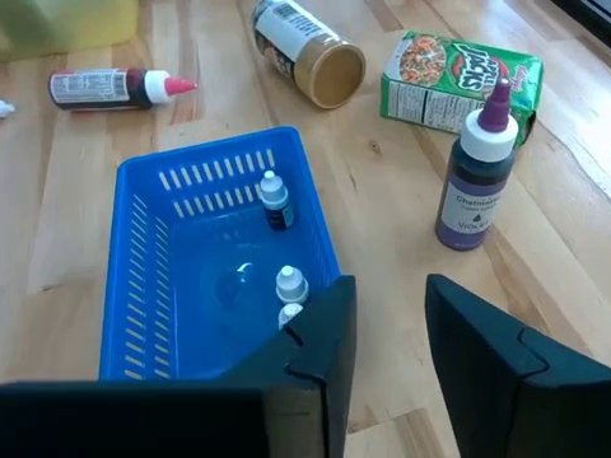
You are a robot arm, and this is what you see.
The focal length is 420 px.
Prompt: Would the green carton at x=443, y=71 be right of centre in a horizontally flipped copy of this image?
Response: no

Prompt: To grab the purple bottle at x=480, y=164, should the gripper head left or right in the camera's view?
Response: right

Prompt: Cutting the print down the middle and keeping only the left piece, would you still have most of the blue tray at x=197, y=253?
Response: yes

